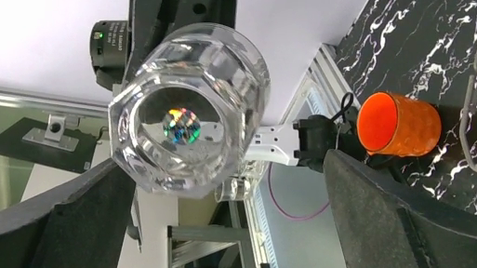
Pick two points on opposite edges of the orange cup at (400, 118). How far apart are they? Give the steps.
Real span: about 8.8 cm
Edges: (397, 156), (402, 95)
Span in pixels = sqrt((402 - 397)^2 + (156 - 95)^2) = 61 px
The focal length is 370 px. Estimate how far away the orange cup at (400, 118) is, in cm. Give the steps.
Distance from the camera = focal length * real span / span in pixels = 370 * 8.8 / 61 = 53.4 cm
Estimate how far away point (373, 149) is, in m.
0.525
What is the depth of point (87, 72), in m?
0.827
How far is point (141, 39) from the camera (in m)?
0.195
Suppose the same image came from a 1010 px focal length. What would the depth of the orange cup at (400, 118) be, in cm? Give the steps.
Distance from the camera = focal length * real span / span in pixels = 1010 * 8.8 / 61 = 145.7 cm
